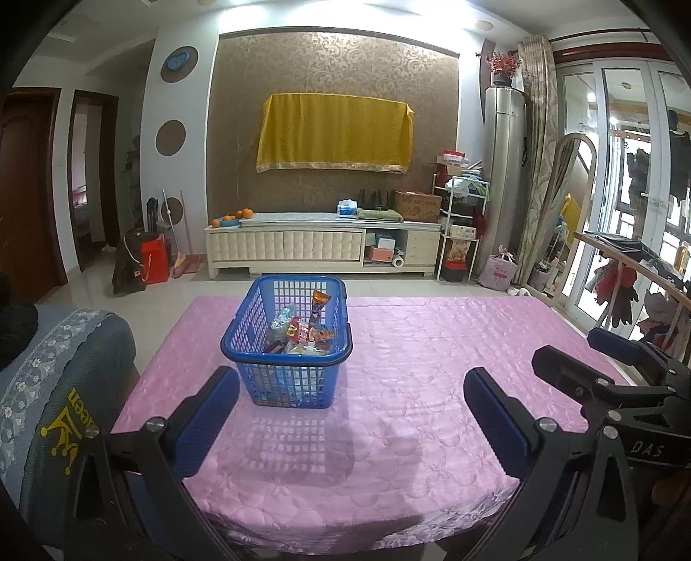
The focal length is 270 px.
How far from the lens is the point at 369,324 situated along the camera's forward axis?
61.4cm

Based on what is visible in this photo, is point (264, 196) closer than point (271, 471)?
No

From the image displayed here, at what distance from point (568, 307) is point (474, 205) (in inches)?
44.34

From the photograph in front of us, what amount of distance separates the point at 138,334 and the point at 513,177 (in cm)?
275.3

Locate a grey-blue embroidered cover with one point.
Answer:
(34, 385)

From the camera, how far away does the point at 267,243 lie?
5.627 feet

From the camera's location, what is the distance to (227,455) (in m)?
0.28

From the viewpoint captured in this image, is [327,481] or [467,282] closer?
[327,481]

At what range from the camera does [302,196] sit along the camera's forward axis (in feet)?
6.39

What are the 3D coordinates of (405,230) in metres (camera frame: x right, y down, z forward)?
(0.401, -0.420, 1.842)

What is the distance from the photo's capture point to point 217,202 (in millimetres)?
1870

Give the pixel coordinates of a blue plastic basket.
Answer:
(286,345)

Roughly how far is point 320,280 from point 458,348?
336 millimetres

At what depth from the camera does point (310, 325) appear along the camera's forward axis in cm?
52.5

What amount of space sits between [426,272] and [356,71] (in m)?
1.71

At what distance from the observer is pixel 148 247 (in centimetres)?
150.1

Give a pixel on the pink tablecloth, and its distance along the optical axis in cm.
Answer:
(410, 367), 48.7 cm

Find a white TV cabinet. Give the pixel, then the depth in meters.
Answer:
[320,242], 1.769 meters

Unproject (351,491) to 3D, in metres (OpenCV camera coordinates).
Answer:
(0.003, 0.252, 0.260)

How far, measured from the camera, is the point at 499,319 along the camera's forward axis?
2.159 ft

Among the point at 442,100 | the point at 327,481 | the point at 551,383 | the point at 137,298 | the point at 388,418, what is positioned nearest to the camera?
the point at 551,383
